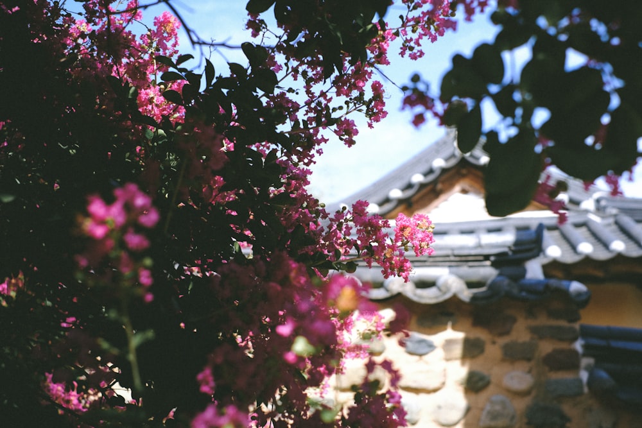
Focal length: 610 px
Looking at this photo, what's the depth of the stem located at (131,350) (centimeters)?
approximately 66.6 cm
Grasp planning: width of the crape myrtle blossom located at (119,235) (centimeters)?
approximately 9.9 cm
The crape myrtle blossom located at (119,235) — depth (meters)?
approximately 0.666 m
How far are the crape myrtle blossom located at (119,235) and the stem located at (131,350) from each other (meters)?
approximately 0.126 m
